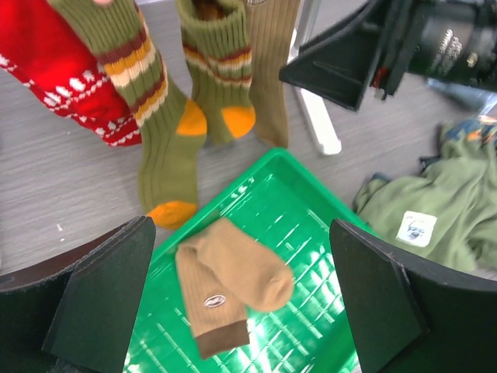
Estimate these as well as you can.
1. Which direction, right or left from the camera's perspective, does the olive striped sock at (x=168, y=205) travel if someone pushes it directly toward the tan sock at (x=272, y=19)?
right
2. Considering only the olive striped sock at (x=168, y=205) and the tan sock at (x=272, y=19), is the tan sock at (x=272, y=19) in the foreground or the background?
the foreground
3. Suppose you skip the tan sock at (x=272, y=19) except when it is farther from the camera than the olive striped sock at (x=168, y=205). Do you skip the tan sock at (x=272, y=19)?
yes
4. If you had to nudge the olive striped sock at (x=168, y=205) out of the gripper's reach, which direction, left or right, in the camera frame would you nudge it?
left
